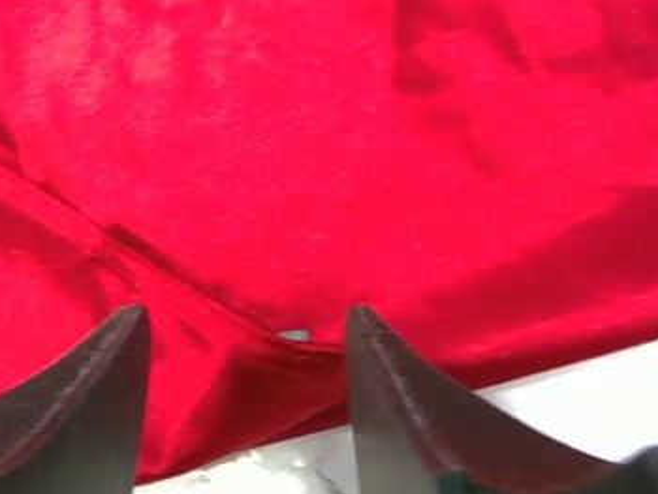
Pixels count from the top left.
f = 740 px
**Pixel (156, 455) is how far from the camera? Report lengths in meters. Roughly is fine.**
That's 0.18 m.

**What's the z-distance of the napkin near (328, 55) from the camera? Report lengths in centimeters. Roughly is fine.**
20 cm from the camera.

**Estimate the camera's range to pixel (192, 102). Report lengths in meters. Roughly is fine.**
Somewhere near 0.21 m.

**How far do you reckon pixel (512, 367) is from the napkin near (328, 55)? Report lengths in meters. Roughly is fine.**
Looks like 0.09 m.

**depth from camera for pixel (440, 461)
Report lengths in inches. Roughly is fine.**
I'd estimate 3 in.

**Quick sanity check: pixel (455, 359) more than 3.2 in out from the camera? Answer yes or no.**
Yes.

